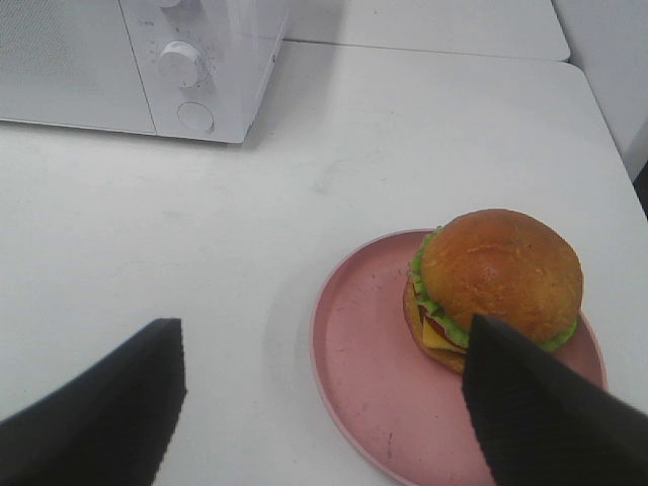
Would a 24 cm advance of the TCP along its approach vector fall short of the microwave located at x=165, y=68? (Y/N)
Y
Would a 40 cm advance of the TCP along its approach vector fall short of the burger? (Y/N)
N
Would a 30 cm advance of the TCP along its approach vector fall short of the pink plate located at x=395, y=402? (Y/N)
N
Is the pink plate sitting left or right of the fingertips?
Pretty sure it's right.
